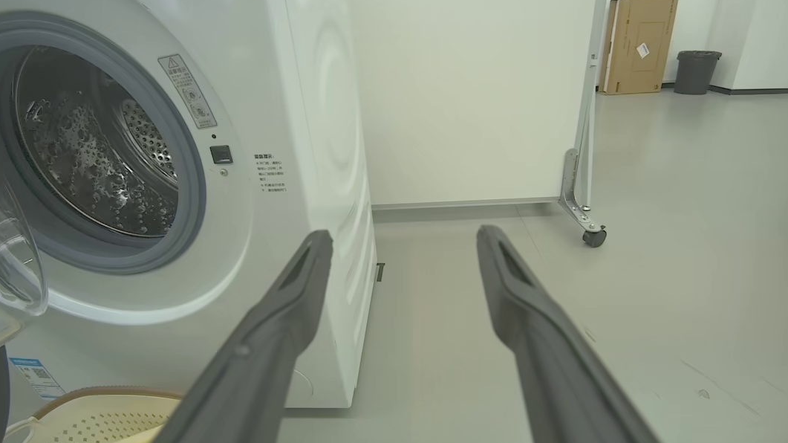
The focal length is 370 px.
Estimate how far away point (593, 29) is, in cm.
92.6
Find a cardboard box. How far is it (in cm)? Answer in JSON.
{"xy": [637, 42], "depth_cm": 248.7}
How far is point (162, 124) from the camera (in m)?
0.397
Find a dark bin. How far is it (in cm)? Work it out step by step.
Location: (696, 71)
Edge pixels: (677, 70), (712, 74)
Span in pixels = sqrt((712 - 677)**2 + (74 - 70)**2) = 35 px
Real span ~ 24.0 cm
Depth = focal length * real span / span in pixels = 370 * 24.0 / 35 = 253.7 cm
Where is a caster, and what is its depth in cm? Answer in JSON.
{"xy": [593, 235], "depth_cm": 97.5}
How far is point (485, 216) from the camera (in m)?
1.179
